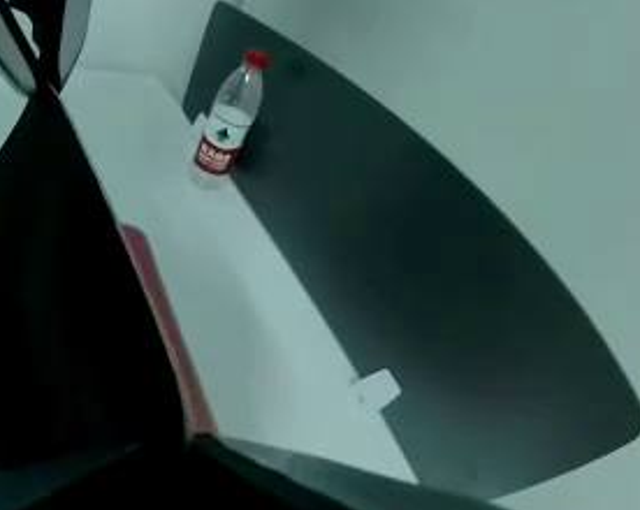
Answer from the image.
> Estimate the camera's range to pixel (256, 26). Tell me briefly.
About 51.7 centimetres.
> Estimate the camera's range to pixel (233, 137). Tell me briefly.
About 50.0 centimetres.
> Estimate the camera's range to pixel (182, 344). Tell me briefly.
About 34.0 centimetres.
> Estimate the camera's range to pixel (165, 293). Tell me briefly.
About 37.3 centimetres.
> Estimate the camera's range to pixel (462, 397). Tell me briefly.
About 35.4 centimetres.
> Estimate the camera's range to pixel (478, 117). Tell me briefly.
About 51.2 centimetres.
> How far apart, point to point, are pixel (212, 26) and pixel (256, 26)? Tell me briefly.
~14.4 centimetres
